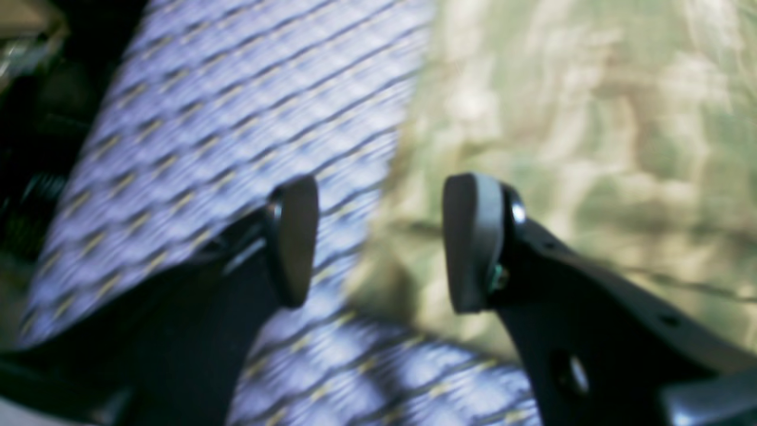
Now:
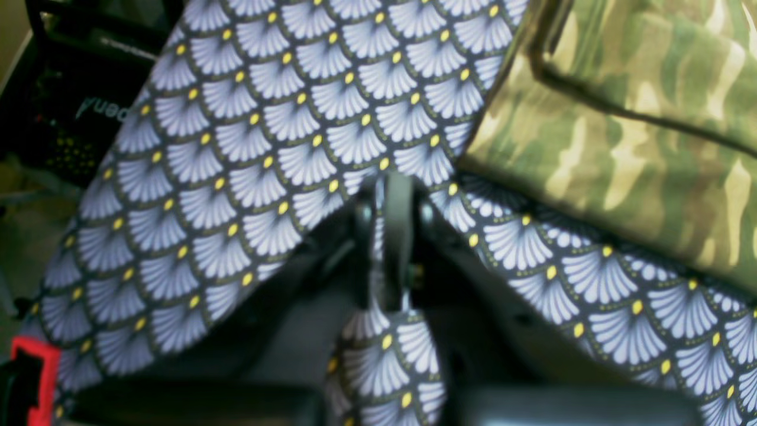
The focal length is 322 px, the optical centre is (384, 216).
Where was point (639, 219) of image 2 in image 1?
[490, 343]
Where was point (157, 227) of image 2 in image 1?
hidden
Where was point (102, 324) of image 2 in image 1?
out of view
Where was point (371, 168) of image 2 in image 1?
hidden
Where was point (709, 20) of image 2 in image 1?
[547, 149]
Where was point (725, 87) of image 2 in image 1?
[560, 212]
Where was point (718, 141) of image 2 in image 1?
hidden
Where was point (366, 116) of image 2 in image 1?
hidden
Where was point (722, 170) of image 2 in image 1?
hidden
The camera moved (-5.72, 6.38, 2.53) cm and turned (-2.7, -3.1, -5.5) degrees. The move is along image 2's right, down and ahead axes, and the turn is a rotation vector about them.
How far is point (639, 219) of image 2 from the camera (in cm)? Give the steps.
In image 1: (490, 343)
Lens distortion: small
With the camera's turn undone = (490, 343) rotated by (2.7, 3.1, 5.5) degrees = (495, 338)
Disparity in x = 495 - 639 = -144 px
Pixels from centre = 495 - 384 = 111 px
Depth = (focal length * move right - pixels from centre * move ahead) / disparity = (322 * (-5.72) - 111 * 2.53) / (-144) = (-1841.84 - 280.83) / (-144) = -2122.67 / (-144) = 14.7 cm
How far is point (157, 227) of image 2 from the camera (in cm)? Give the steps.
In image 1: hidden, so can't triangulate
Depth by eye ≈ 16.8 cm
